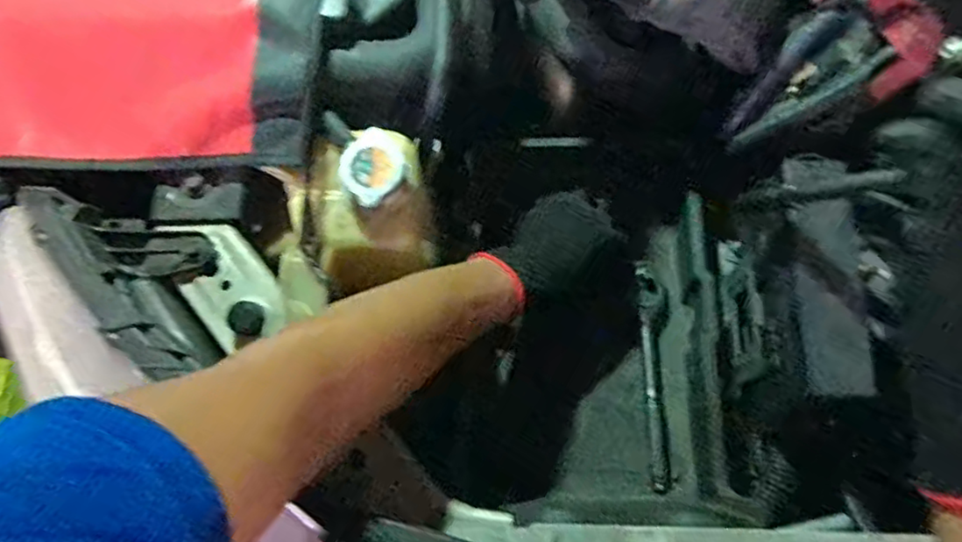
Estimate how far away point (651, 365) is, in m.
0.55
